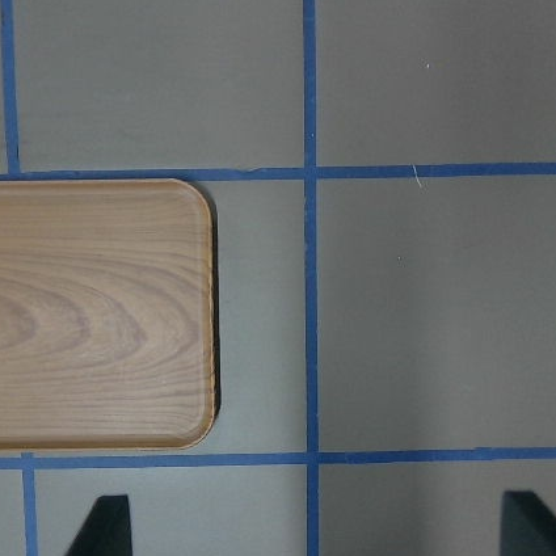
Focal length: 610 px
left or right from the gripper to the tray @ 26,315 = left
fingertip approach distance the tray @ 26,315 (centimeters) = 34.7
